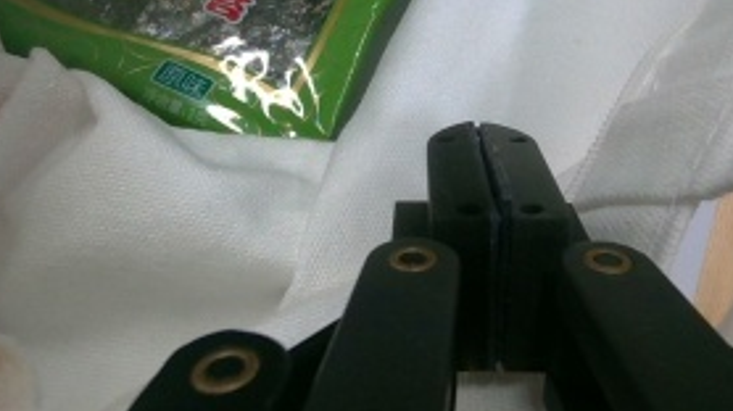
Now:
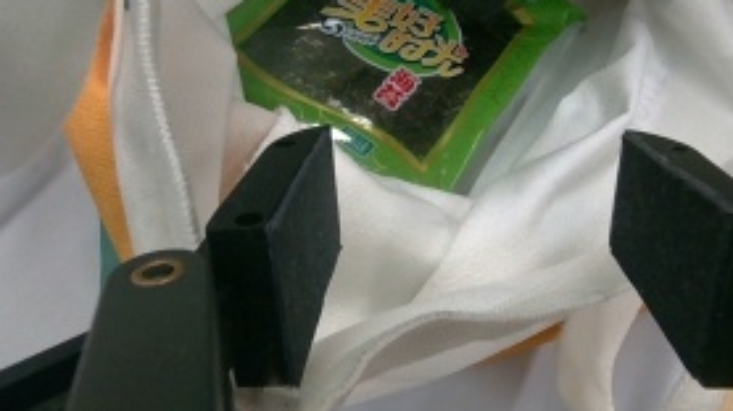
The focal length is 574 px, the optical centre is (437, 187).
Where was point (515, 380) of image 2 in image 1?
hidden
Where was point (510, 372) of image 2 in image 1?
hidden
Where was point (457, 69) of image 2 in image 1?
out of view
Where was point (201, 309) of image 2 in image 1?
on the gripper
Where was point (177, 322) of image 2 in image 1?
on the gripper
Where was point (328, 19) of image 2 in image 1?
out of view
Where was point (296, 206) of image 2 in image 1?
on the gripper
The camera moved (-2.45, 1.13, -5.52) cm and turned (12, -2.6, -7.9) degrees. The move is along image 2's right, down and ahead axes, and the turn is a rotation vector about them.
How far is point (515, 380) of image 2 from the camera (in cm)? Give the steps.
Match in image 1: hidden, so can't triangulate
Depth ≈ 20.2 cm
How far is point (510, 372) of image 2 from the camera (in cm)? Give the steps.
Match in image 1: hidden, so can't triangulate
Depth ≈ 20.3 cm
